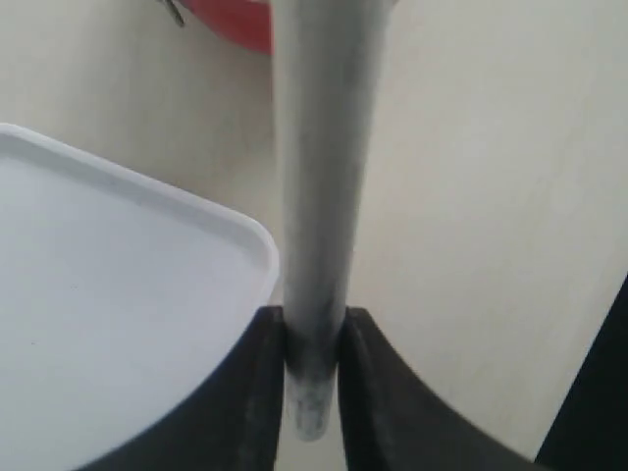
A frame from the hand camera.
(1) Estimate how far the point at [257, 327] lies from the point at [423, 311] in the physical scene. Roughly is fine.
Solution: 22 centimetres
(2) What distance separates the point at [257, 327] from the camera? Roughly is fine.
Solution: 10 centimetres
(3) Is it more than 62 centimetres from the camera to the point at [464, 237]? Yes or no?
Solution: no
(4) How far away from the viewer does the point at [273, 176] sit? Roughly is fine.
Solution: 29 centimetres
